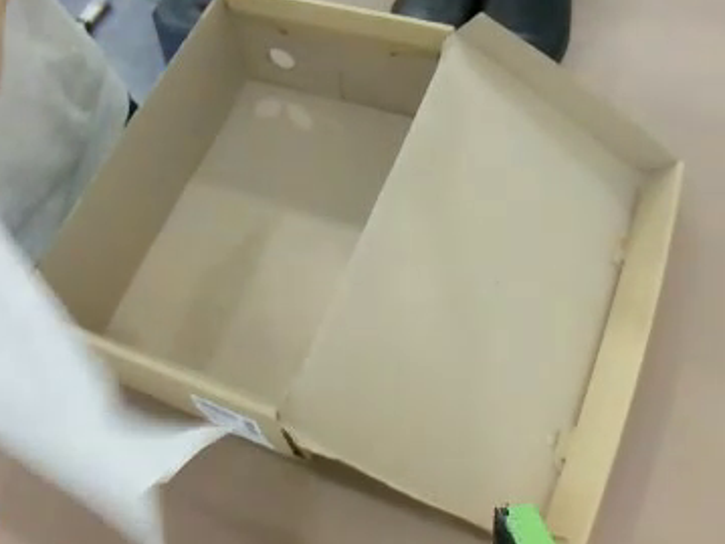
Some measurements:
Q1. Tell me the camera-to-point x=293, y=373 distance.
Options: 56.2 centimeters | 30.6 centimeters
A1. 56.2 centimeters

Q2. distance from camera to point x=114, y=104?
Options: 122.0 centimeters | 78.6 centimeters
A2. 78.6 centimeters

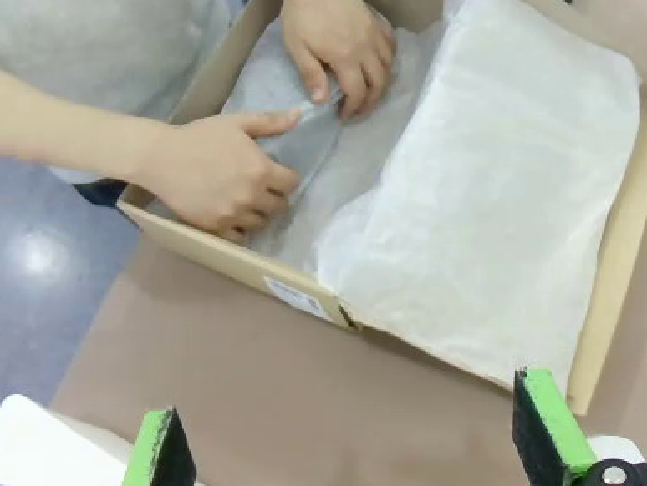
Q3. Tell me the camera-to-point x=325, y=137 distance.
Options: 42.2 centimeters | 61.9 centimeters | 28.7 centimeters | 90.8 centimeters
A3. 61.9 centimeters

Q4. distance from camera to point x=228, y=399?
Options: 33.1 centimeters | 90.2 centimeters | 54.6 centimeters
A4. 54.6 centimeters

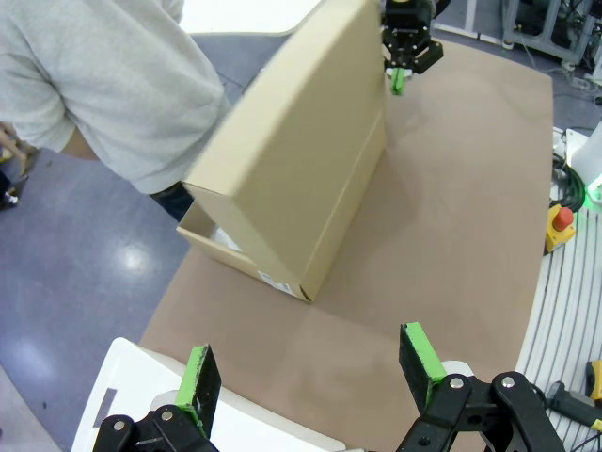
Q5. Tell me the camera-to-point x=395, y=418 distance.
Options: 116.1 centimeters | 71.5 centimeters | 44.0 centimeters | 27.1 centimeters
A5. 44.0 centimeters

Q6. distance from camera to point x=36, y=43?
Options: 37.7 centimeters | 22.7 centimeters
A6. 37.7 centimeters

